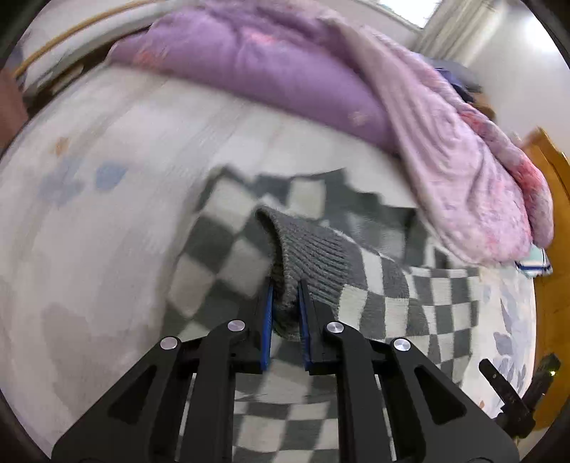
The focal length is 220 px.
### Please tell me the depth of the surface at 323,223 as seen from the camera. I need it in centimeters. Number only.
28.6

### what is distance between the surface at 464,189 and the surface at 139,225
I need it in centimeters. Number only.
64.0

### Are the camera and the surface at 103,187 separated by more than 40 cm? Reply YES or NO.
NO.

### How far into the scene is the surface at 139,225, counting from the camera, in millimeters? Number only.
217

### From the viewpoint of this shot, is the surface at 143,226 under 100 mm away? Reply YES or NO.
NO.

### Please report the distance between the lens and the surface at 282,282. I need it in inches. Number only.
5.0

